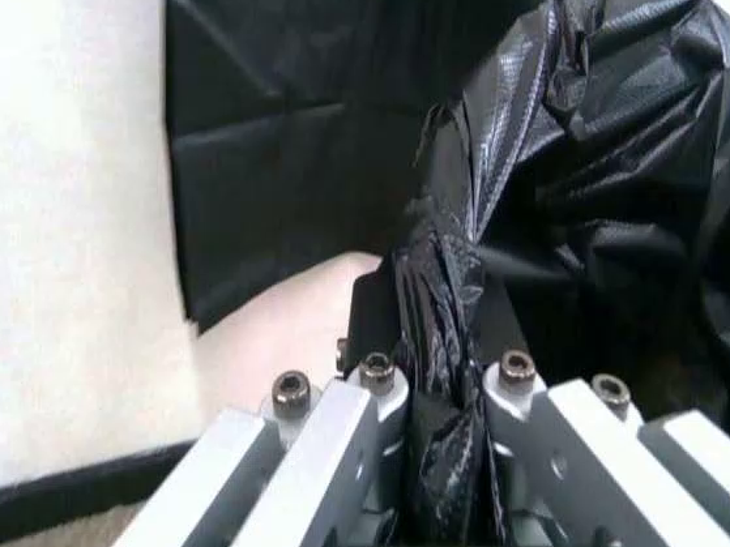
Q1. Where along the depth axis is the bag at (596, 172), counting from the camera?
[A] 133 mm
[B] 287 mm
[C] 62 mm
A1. [A] 133 mm

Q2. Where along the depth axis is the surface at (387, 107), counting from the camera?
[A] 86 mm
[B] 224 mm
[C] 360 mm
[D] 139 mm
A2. [C] 360 mm

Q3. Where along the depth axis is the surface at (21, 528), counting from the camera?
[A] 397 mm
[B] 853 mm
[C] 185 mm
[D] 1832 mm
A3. [A] 397 mm

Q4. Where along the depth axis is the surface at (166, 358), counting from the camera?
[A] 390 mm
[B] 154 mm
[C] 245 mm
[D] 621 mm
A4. [A] 390 mm

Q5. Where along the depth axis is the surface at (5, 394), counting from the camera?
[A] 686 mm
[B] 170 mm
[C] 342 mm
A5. [C] 342 mm

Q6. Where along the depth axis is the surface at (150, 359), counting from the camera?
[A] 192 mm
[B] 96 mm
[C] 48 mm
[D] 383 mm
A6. [D] 383 mm

